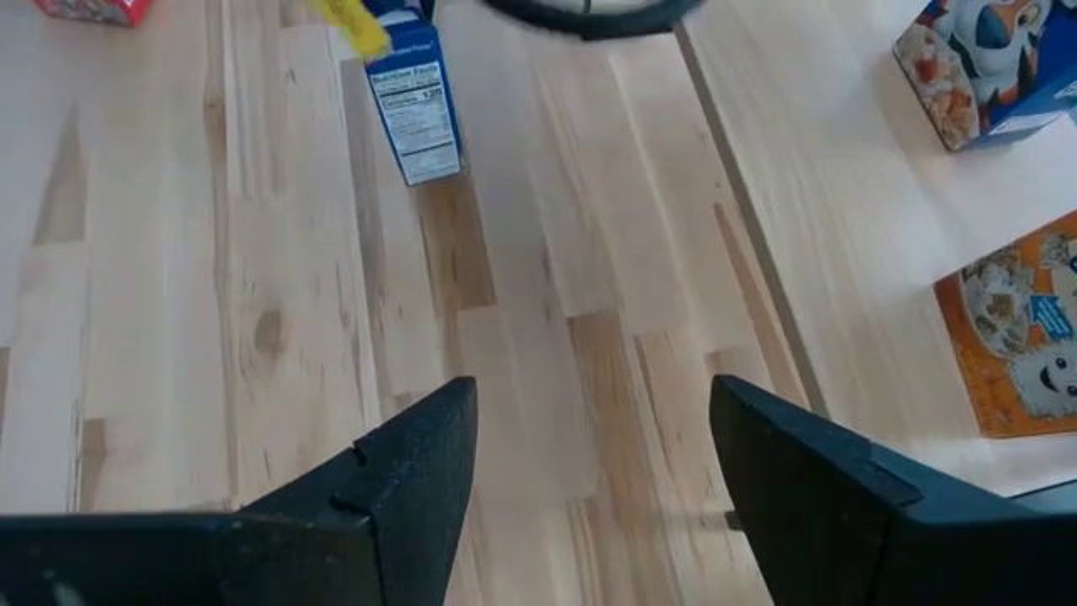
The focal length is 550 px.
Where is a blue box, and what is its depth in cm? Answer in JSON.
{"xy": [985, 51], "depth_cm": 24.9}
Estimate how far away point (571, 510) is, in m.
0.344
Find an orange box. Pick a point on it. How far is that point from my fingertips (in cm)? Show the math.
Where the fingertips would meet: at (601, 397), depth ~ 10.9 cm
Orange box: at (1007, 300), depth ~ 21.3 cm
Ahead = object depth - fingertip depth = 21.3 - 10.9 = 10.4 cm
Right of the fingertips ~ 17.0 cm
Down from the fingertips ~ -2.0 cm
Distance = sqrt(ahead**2 + right**2 + down**2) = sqrt(10.4**2 + 17.0**2 + (-2.0)**2) = 20.0 cm
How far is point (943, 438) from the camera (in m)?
0.227
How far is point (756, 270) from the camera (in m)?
0.413
